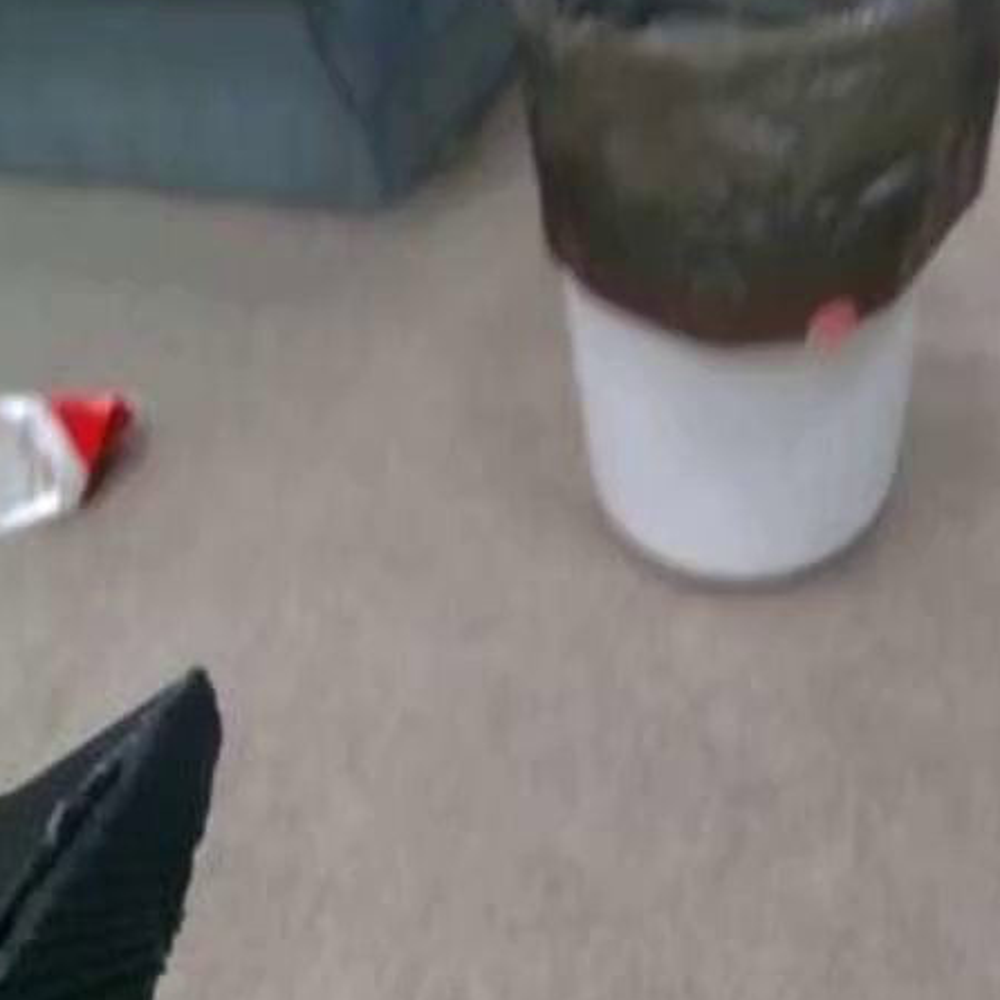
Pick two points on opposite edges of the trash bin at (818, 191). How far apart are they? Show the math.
True size ≈ 23.8 cm
Edge pixels: (544, 226), (985, 171)
Size in pixels = √((985 - 544)² + (226 - 171)²) = 444 px
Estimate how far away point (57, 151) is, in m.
1.230
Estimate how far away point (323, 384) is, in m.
0.908
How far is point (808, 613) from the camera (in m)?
0.684
